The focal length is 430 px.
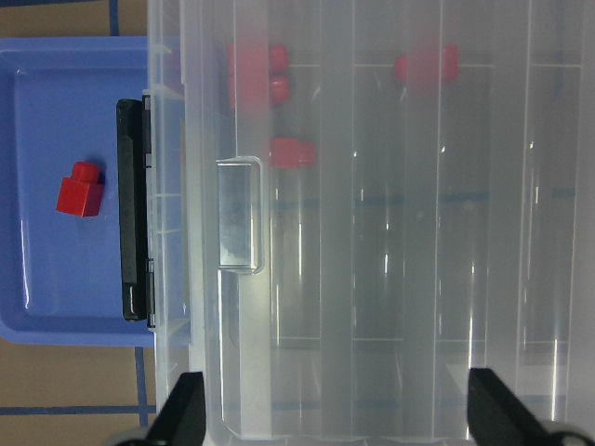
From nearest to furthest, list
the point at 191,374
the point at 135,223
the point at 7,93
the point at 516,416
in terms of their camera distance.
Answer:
the point at 516,416
the point at 191,374
the point at 135,223
the point at 7,93

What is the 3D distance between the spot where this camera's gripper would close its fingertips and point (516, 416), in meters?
0.064

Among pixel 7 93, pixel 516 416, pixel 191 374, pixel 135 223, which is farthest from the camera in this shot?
pixel 7 93

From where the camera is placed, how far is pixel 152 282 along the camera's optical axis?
0.326 m

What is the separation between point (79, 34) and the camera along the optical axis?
47.2 cm

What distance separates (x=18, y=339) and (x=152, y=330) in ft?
0.851

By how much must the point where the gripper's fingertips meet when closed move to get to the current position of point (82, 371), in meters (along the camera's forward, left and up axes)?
(0.345, 0.268, -0.115)

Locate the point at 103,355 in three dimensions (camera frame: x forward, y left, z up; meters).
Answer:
(0.502, 0.229, -0.153)

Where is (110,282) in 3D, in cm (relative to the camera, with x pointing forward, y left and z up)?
(49.5, 21.8, -6.7)

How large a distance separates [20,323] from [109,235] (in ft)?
0.462

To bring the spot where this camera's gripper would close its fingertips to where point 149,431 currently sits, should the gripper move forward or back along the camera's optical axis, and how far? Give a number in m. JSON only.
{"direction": "back", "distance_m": 0.047}

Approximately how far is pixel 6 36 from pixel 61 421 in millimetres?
447

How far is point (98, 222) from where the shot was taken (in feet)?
1.607

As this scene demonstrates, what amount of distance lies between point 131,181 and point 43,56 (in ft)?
0.791

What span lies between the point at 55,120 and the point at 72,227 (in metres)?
0.121

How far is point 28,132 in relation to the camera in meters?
0.483

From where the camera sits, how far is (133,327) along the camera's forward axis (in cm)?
48.5

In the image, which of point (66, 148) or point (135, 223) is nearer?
point (135, 223)

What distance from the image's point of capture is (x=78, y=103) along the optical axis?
479 millimetres

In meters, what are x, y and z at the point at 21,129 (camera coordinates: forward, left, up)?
(0.483, 0.312, 0.107)

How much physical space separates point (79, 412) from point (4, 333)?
12.7 centimetres

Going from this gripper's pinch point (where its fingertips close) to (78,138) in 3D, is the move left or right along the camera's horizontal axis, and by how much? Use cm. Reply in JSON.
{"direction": "left", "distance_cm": 26.0}

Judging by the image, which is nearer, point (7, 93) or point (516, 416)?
point (516, 416)

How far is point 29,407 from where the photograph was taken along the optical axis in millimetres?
512

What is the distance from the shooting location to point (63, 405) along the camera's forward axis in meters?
0.511

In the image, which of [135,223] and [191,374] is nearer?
[191,374]

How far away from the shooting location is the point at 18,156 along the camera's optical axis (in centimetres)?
48.4
